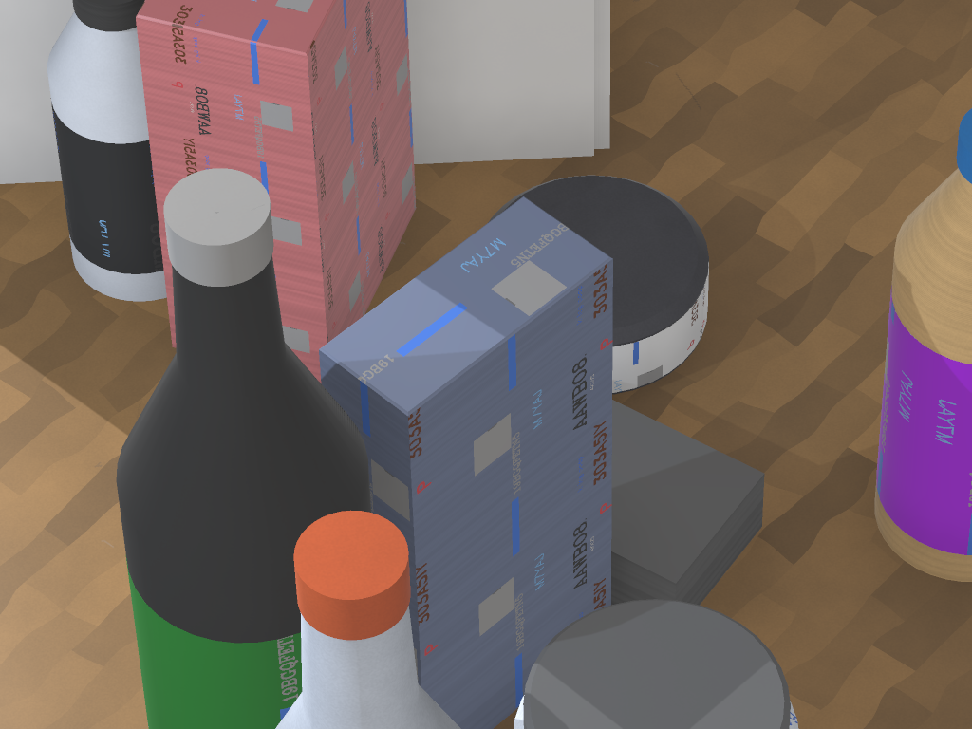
the bottle at (x=228, y=474) range from camera ... 1.23m
point (x=603, y=135) depth from viewpoint ... 1.61m
the box at (x=491, y=449) camera distance ... 1.33m
point (x=371, y=187) farther than point (x=246, y=644) by ... 0.26m
distance camera to point (x=916, y=22) ... 1.66m
point (x=142, y=323) z distance from camera ... 1.56m
lens-to-point (x=776, y=522) distance ... 1.50m
